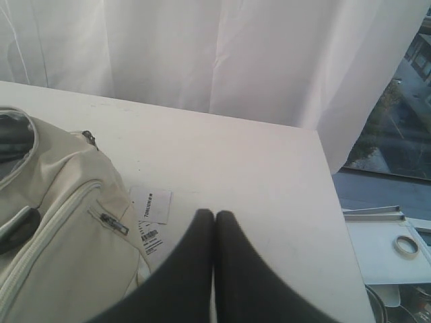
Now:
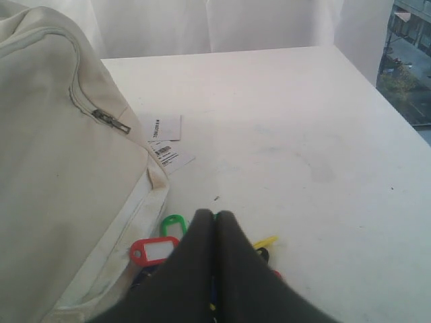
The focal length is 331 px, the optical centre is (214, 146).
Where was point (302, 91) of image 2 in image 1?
[278, 186]
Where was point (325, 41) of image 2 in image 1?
[311, 120]
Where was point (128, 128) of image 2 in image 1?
[127, 229]
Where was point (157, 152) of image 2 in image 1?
[145, 236]
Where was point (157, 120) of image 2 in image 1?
[150, 195]
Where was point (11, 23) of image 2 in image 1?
[53, 171]
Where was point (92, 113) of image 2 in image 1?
[100, 217]
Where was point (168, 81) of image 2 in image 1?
[165, 143]
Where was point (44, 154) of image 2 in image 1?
[62, 280]
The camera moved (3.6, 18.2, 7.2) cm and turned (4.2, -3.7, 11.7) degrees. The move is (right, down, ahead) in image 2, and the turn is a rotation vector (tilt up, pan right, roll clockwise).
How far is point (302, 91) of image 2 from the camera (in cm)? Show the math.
In image 1: (278, 186)
Lens distortion: small
Corrected for the turn = (278, 186) rotated by (-4.2, 3.7, -11.7) degrees = (311, 195)
Parallax in y = 195 - 91 = 104 px
Pixels from centre = 195 - 146 = 49 px
Depth = (focal length × move down - pixels from centre × move ahead) / parallax = (331 × 18.2 - 49 × 7.2) / 104 = (6024.2 - 352.8) / 104 = 5671.4 / 104 = 54.5 cm
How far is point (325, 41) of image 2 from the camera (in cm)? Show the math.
In image 1: (311, 120)
Lens distortion: small
Corrected for the turn = (311, 120) rotated by (-4.2, 3.7, -11.7) degrees = (329, 122)
Parallax in y = 122 - 41 = 81 px
Pixels from centre = 122 - 146 = -24 px
Depth = (focal length × move down - pixels from centre × move ahead) / parallax = (331 × 18.2 - (-24) × 7.2) / 81 = (6024.2 - (-172.8)) / 81 = 6197 / 81 = 76.5 cm
